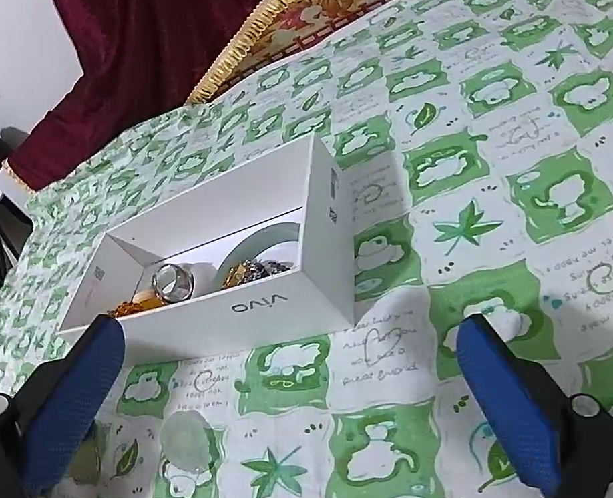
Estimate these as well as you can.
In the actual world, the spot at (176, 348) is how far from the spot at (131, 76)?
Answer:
around 405 millimetres
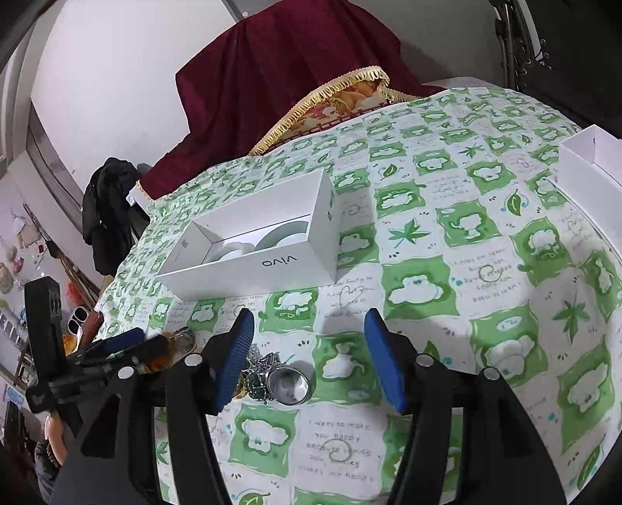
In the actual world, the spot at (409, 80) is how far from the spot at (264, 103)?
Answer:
around 297 millimetres
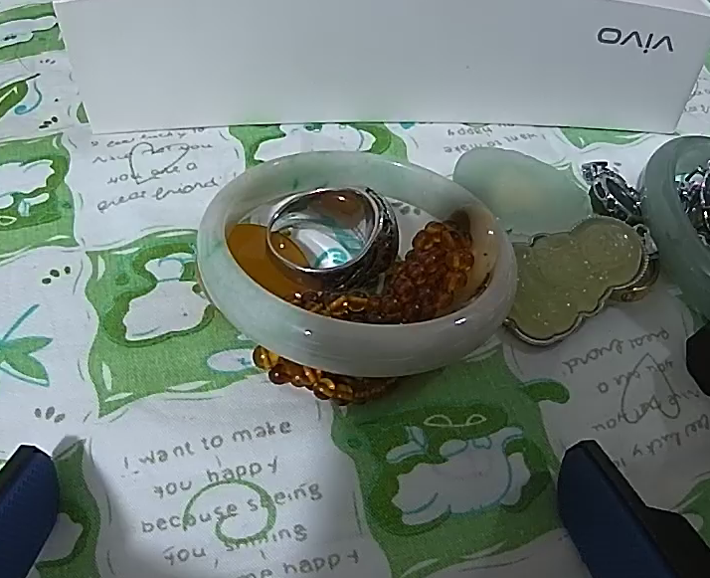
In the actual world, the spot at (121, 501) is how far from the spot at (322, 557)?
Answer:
around 40 millimetres
